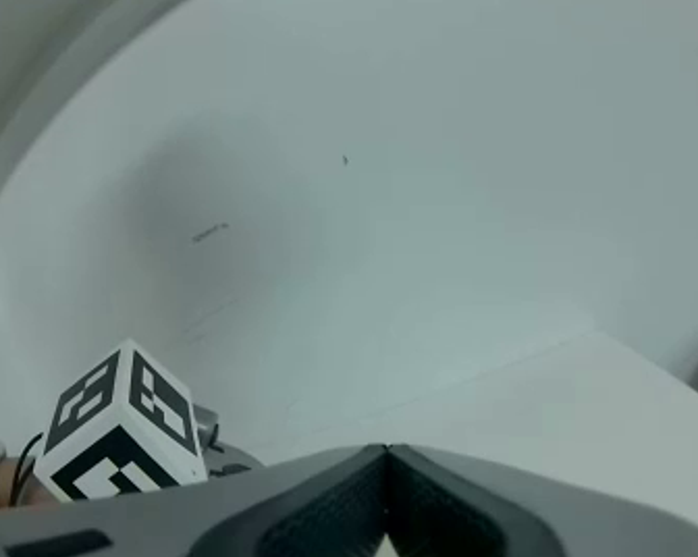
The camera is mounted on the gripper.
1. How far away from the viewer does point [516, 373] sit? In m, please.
About 0.318 metres from the camera.
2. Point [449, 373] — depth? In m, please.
Maybe 0.346 metres.
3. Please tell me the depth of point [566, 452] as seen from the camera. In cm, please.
Approximately 19.0 centimetres.
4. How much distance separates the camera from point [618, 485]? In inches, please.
Maybe 5.5 inches.
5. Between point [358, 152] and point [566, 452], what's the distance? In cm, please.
~33.3 centimetres
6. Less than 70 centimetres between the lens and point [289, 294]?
yes
